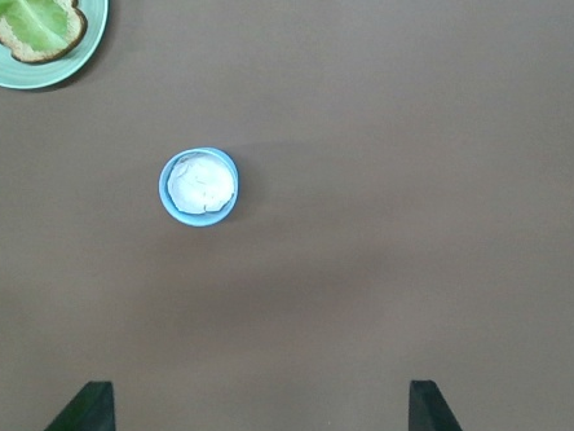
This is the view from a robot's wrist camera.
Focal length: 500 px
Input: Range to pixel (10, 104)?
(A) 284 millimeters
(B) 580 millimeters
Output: B
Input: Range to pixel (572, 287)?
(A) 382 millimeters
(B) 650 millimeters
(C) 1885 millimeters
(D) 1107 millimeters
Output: B
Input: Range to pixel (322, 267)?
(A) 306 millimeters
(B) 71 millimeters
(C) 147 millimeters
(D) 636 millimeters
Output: D
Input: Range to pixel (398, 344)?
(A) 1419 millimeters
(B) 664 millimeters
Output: B
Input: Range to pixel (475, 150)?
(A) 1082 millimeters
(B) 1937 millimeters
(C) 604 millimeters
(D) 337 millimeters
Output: C
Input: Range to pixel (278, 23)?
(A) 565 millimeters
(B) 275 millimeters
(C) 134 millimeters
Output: A
